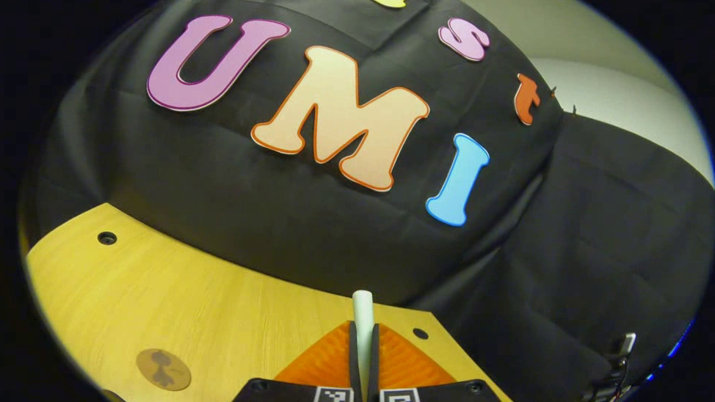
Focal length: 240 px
The z-distance from the camera to pixel (x=418, y=320) is 624 mm.
The camera's distance to pixel (x=216, y=326) comes out to 291 mm.
The range from the camera to pixel (x=172, y=165) is 389 mm.
The range from the camera to pixel (x=488, y=130) is 620 mm.
Pixel (x=301, y=224) lies at roughly 525 mm from the camera.
The direct distance between pixel (x=418, y=320) and pixel (x=301, y=224) works out to 491 mm.
Pixel (x=567, y=248) lies at roughly 543 mm from the camera.
